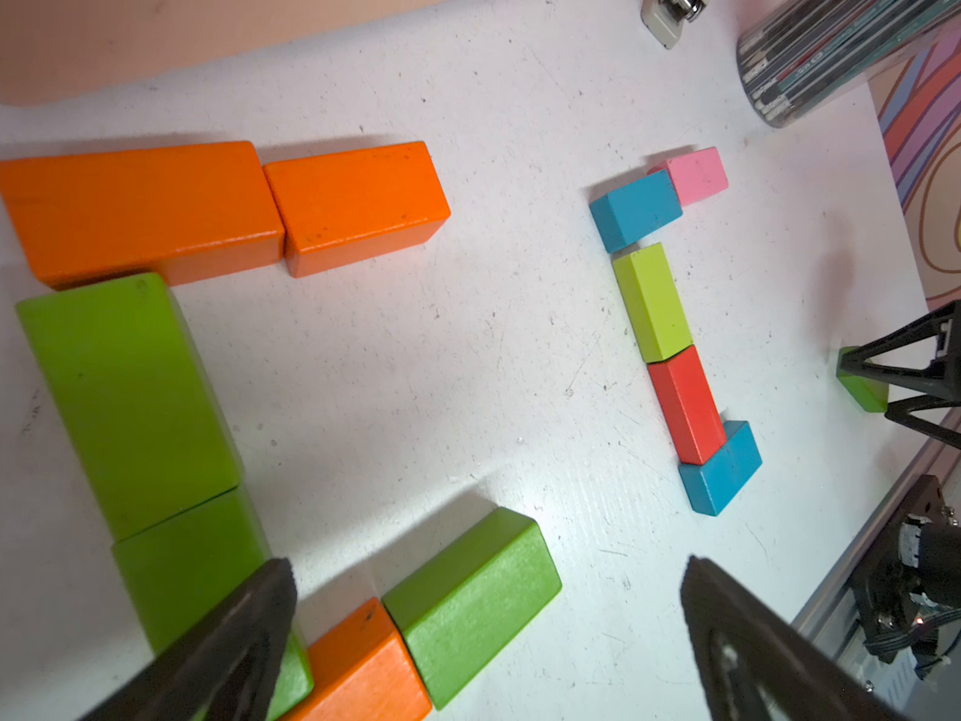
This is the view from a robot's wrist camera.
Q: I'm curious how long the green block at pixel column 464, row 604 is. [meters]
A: Roughly 0.058 m.
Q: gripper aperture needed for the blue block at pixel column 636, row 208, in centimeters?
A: Looks like 2.8 cm.
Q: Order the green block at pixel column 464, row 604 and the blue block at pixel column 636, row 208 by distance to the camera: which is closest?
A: The green block.
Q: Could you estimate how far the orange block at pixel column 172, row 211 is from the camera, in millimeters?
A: The camera is 111 mm from the orange block at pixel column 172, row 211.
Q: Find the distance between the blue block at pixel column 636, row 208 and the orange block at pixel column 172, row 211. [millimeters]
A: Somewhere around 211 mm.
